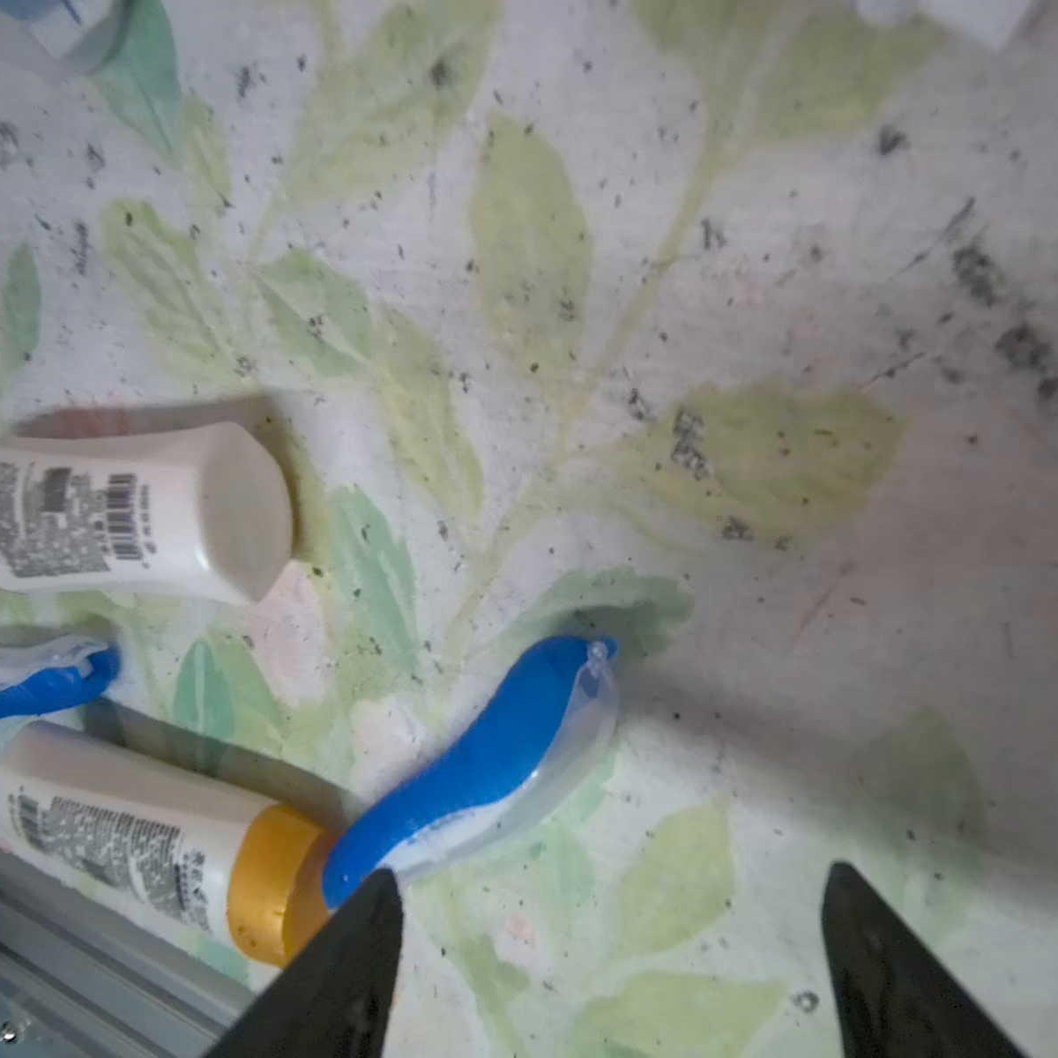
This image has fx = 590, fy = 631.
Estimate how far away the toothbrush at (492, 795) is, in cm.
12.6
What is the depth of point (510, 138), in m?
0.113
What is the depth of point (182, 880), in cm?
15.6
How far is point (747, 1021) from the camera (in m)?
0.133
